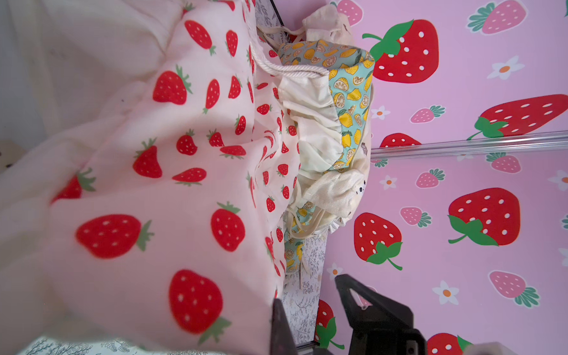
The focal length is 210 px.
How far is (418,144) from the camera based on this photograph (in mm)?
863

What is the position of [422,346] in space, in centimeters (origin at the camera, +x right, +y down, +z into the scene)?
(12.9, 14.8, 20.3)

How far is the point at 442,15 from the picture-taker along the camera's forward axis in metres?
0.509

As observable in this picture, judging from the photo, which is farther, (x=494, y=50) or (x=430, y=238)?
(x=430, y=238)

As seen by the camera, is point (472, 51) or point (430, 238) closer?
point (472, 51)

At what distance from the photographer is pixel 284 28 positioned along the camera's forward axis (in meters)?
0.543

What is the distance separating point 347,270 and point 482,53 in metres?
0.701

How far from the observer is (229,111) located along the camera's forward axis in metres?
0.180

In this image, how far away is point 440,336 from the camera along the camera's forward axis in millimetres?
625

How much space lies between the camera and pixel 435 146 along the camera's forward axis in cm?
83.6

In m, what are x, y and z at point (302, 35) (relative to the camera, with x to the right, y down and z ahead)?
(0.046, -0.335, 0.553)

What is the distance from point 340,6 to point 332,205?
0.458m

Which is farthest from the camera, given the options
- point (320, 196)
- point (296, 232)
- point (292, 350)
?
point (296, 232)

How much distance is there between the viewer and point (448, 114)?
2.360ft

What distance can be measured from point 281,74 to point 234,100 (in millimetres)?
141

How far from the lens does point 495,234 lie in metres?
0.670

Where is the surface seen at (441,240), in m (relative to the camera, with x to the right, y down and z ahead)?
(0.511, 0.194, 0.723)

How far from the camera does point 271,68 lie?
29.5cm

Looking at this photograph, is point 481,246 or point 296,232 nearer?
point 296,232

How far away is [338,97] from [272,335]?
0.297 metres

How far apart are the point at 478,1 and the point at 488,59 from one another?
0.150 m

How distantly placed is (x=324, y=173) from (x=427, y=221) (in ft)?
1.941

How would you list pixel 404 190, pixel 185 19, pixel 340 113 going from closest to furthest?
1. pixel 185 19
2. pixel 340 113
3. pixel 404 190
